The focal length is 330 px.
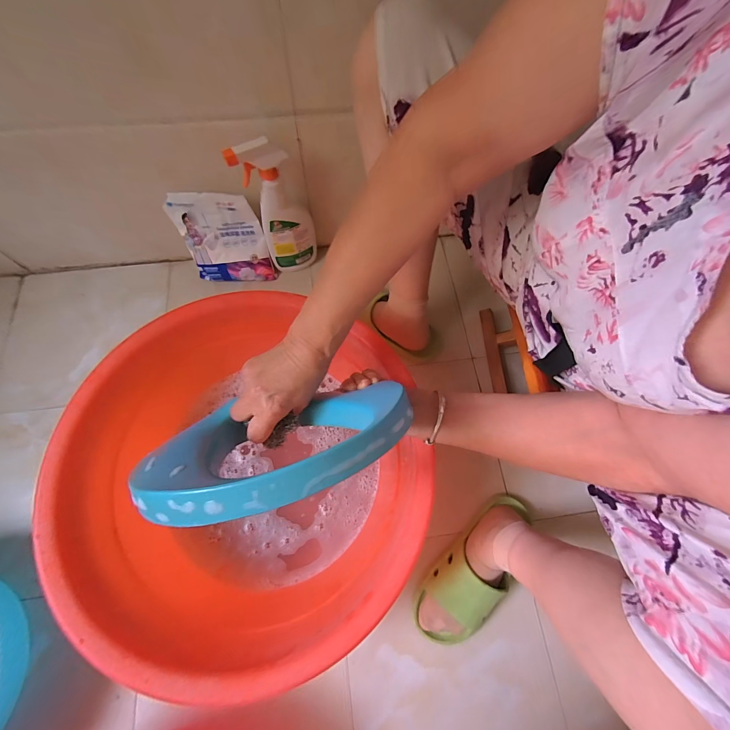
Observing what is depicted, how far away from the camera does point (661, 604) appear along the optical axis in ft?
0.668

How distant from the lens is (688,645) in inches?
7.19

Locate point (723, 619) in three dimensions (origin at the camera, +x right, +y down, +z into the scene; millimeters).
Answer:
(194, 138, 177)

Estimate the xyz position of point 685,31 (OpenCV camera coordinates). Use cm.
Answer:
(13.6, -14.1, 13.8)

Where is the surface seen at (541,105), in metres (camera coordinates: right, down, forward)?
(0.109, -0.160, 0.201)

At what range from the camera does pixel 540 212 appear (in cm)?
27.1

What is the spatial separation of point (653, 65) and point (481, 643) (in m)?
0.676

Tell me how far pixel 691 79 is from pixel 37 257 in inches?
37.75

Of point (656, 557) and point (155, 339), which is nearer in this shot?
point (656, 557)

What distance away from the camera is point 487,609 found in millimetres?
479

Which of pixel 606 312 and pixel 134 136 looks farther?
pixel 134 136

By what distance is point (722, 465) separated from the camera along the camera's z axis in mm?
194

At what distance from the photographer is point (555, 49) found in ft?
0.585

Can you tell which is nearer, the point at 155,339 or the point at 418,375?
the point at 155,339

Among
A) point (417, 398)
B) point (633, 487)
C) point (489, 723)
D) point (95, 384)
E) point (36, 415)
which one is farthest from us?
point (36, 415)

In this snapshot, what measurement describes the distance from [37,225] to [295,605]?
778 mm

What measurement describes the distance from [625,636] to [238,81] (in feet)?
2.263

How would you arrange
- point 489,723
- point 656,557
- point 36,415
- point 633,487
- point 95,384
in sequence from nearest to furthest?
point 656,557 < point 633,487 < point 95,384 < point 489,723 < point 36,415

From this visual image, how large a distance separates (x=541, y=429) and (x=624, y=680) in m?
0.168

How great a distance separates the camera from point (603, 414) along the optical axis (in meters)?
0.280

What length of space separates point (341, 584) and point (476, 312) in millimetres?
535

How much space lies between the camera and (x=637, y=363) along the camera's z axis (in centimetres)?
21.6

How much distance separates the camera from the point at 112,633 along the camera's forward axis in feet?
1.120
